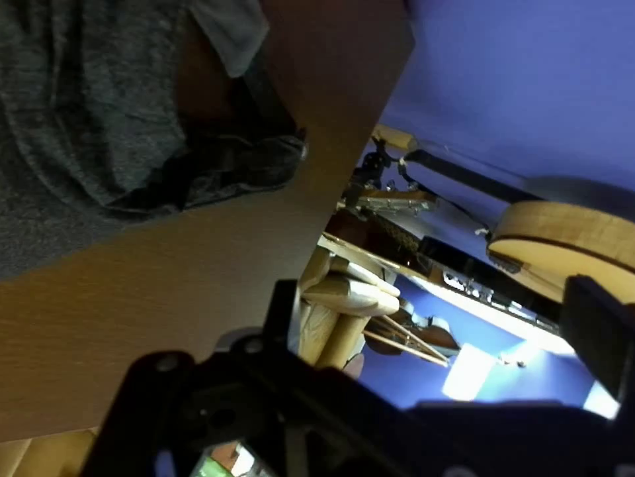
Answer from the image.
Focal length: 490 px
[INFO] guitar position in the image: (621, 241)
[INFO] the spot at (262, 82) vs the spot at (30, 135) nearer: The spot at (30, 135)
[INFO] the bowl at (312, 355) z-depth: Not in this picture
